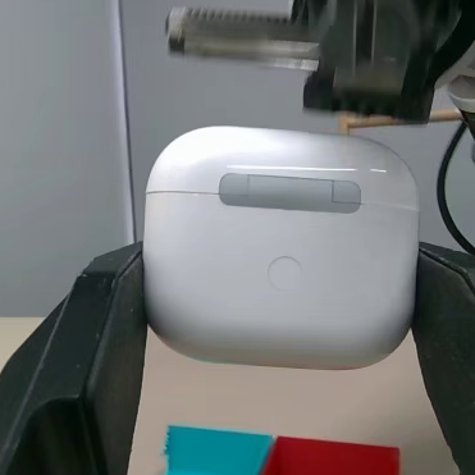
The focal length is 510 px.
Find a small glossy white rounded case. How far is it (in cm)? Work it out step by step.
Position in the image: (281, 259)
Edge pixels: (143, 239), (417, 256)
Span in pixels = sqrt((417 - 143)**2 + (256 - 239)**2) = 275 px
Actual span ~ 5.0 cm
Distance = focal length * actual span / span in pixels = 510 * 5.0 / 275 = 9.3 cm
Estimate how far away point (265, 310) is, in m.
0.090
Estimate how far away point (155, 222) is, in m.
0.092
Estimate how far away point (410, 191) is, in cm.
9.0
